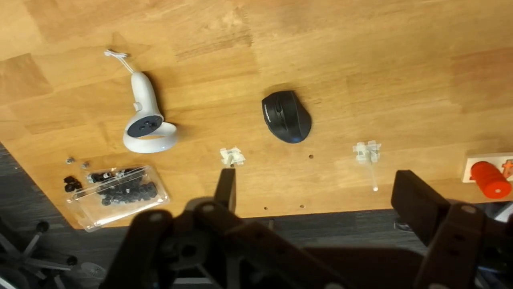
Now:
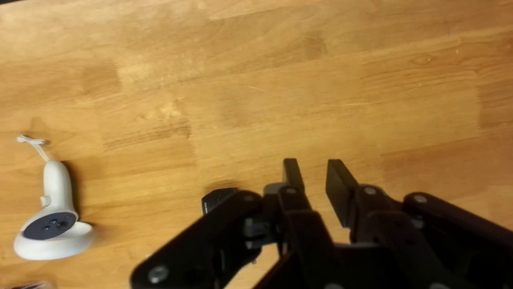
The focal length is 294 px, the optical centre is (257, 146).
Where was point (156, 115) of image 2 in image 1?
[219, 25]
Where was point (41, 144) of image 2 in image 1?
[124, 57]
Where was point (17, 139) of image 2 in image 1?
[104, 53]
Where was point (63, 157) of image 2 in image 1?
[144, 68]
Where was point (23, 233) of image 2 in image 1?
[127, 132]
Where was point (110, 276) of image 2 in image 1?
[194, 163]
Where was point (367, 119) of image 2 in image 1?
[442, 18]
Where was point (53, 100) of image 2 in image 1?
[126, 14]
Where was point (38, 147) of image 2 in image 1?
[122, 60]
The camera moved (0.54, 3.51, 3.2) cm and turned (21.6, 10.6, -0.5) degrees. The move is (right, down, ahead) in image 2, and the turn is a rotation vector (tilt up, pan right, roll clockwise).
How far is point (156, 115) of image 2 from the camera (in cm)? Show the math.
Match in image 1: (219, 25)
Lens distortion: small
Without the rotation = (219, 25) rotated by (-21.6, -10.6, 0.5) degrees = (167, 139)
Shift in y = 139 - 115 = 24 px
Pixels from centre = 139 - 146 = -7 px
Depth = (focal length * move down - pixels from centre * move ahead) / shift = (294 * 3.51 - (-7) * 3.2) / 24 = (1031.94 - (-22.4)) / 24 = 1054.34 / 24 = 43.9 cm
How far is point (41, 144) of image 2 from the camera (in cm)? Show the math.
Match in image 1: (124, 57)
Lens distortion: small
Without the rotation = (124, 57) rotated by (-21.6, -10.6, 0.5) degrees = (60, 166)
Shift in y = 166 - 144 = 22 px
Pixels from centre = 166 - 146 = 20 px
Depth = (focal length * move down - pixels from centre * move ahead) / shift = (294 * 3.51 - 20 * 3.2) / 22 = (1031.94 - 64) / 22 = 967.94 / 22 = 44.0 cm
